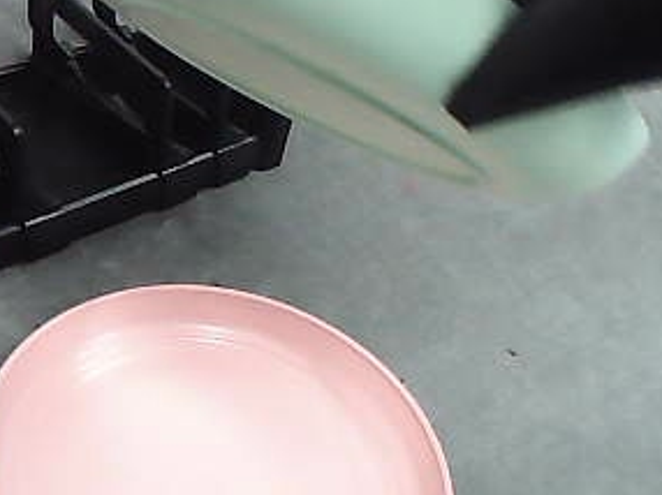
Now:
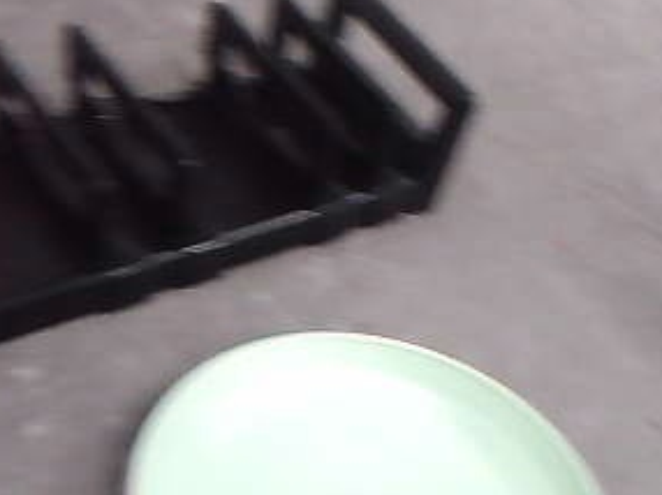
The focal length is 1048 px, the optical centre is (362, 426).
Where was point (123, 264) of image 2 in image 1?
out of view
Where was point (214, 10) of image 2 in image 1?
out of view
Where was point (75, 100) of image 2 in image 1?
out of view
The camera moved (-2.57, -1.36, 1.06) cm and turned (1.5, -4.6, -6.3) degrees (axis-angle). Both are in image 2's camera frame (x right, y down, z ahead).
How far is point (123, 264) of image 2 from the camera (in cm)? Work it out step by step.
Same point in image 1: out of view, so can't triangulate
Depth by eye ≈ 49.7 cm
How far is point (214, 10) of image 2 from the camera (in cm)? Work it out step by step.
Same point in image 1: out of view, so can't triangulate
Depth by eye ≈ 57.9 cm
